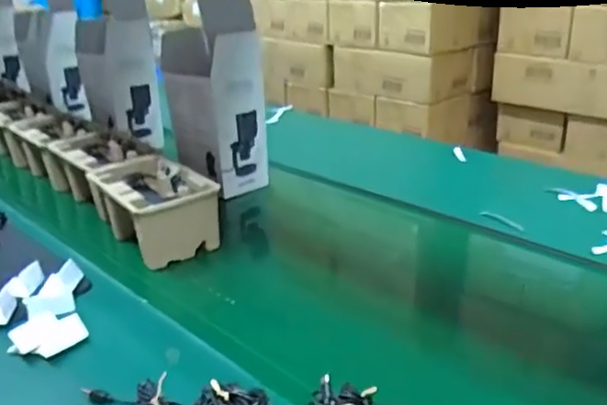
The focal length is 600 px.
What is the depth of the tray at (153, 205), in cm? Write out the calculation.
Opposite edges: (90, 188), (219, 188)
Actual size ≈ 22.0 cm
Size in the image = 219 − 90 = 129 px
Depth = focal length × actual size / size in the image = 600 × 22.0 / 129 = 102.3 cm
